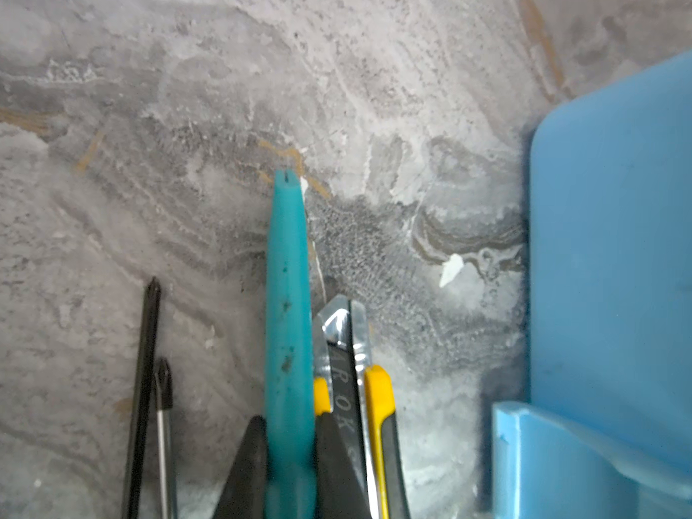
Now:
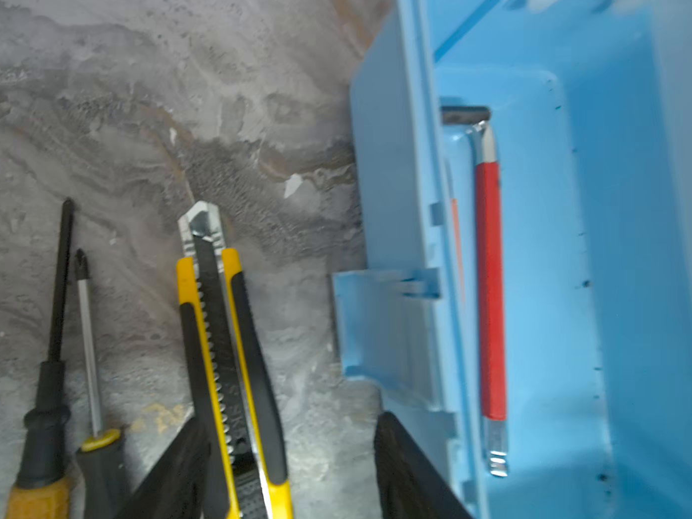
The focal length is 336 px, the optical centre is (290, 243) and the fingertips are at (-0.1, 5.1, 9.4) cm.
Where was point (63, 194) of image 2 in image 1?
[142, 268]
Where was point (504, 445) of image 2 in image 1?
out of view
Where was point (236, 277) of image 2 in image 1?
[389, 419]
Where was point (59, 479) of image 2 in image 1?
out of view
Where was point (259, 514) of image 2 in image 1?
out of view
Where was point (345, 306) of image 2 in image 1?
[515, 459]
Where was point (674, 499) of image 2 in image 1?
out of view
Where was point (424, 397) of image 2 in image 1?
out of view
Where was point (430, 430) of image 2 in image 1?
out of view
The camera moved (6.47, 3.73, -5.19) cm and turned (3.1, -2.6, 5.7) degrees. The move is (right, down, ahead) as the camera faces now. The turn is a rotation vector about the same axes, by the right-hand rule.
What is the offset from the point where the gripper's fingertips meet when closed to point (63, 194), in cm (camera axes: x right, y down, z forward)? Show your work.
Same point in image 1: (142, 268)
Lens distortion: small
Without the rotation = (142, 268) rotated by (-3.1, 2.6, -5.7) degrees = (163, 299)
Disparity in y = 299 - 194 = 105 px
Pixels from centre = 299 - 243 = 56 px
Depth = (focal length * move down - pixels from centre * move ahead) / disparity = (336 * 3.73 - 56 * (-5.19)) / 105 = (1253.28 - (-290.64)) / 105 = 1543.92 / 105 = 14.7 cm
Right of the camera = (x - centre x) * depth / focal length = (63 - 290) * 14.7 / 336 = -9.9 cm
Down from the camera = (y - centre y) * depth / focal length = (194 - 243) * 14.7 / 336 = -2.1 cm
From the fingertips = (right, down, depth) - fingertips = (-9.9, -2.1, 14.7) - (-0.1, 5.1, 9.4) = (-9.8, -7.2, 5.3) cm
Would closing now pinch that exact spot? no
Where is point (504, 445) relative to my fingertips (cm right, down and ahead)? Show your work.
Same point in image 1: out of view, so can't triangulate
Depth by eye ≈ 17.5 cm
Right of the camera ≈ 11.2 cm
Down from the camera ≈ 9.9 cm
From the fingertips = (right, down, depth) - fingertips = (11.2, 9.9, 17.5) - (-0.1, 5.1, 9.4) = (11.3, 4.8, 8.1) cm
Would closing now pinch that exact spot? no
